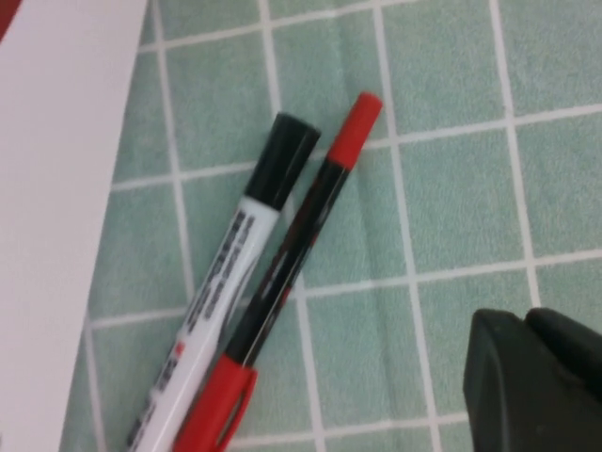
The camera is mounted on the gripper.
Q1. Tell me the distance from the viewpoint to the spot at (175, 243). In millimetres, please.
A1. Roughly 211 millimetres.

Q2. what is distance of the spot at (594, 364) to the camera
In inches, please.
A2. Roughly 3.7 inches.

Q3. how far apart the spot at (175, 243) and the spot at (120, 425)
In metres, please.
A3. Roughly 0.071 metres.

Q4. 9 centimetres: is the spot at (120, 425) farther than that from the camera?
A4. Yes.

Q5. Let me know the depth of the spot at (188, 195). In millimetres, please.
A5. Roughly 211 millimetres.

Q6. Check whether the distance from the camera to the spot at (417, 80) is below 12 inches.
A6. Yes.

